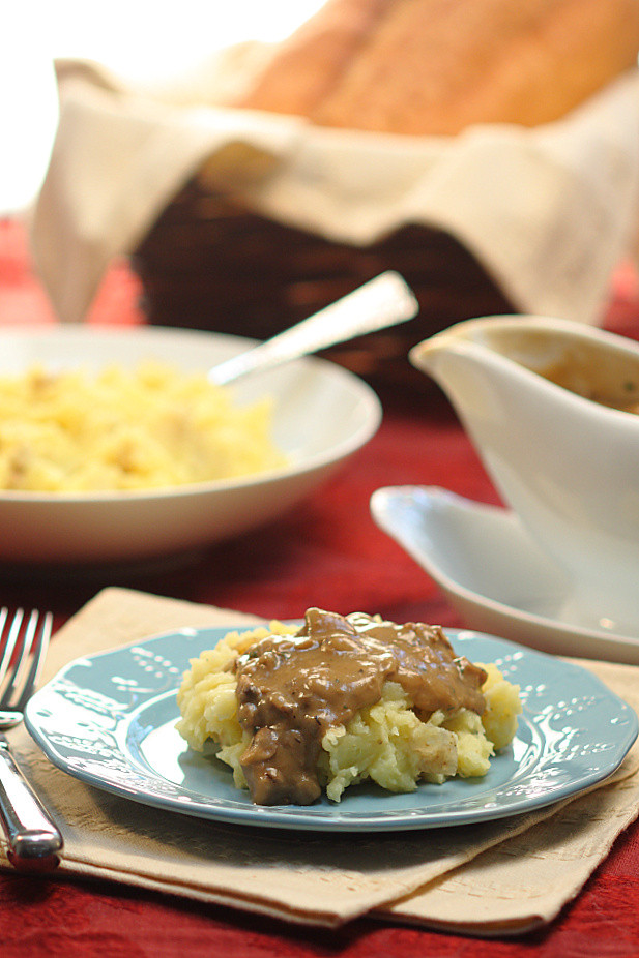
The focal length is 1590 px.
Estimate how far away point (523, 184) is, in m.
0.962
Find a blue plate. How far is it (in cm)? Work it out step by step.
Position in the image: (171, 776)
Edge pixels: (30, 730), (627, 751)
Span in the image = sqrt((627 - 30)^2 + (751 - 730)^2) = 597 px
Actual span: about 18.1 cm
Distance from the camera = focal length * actual span / span in the image = 1590 * 18.1 / 597 = 48.2 cm
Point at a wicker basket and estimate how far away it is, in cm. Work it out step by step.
Position in the image: (299, 278)
Edge pixels: (135, 257), (511, 309)
Span in the image = sqrt((511 - 135)^2 + (309 - 257)^2) = 380 px
Actual span: about 25.0 cm
Distance from the camera = focal length * actual span / span in the image = 1590 * 25.0 / 380 = 104.6 cm
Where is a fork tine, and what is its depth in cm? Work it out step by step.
Position in the image: (36, 657)
Edge pixels: (23, 711), (47, 612)
Span in the image = sqrt((47 - 23)^2 + (711 - 612)^2) = 102 px
Actual span: about 3.5 cm
Distance from the camera = focal length * actual span / span in the image = 1590 * 3.5 / 102 = 54.6 cm
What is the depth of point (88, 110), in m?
1.044
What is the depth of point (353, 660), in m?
0.476
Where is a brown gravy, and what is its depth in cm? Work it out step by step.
Position in the image: (336, 691)
Edge pixels: (249, 730), (445, 639)
Span in the image = sqrt((445 - 249)^2 + (730 - 639)^2) = 216 px
Actual span: about 6.4 cm
Distance from the camera = focal length * actual span / span in the image = 1590 * 6.4 / 216 = 47.1 cm
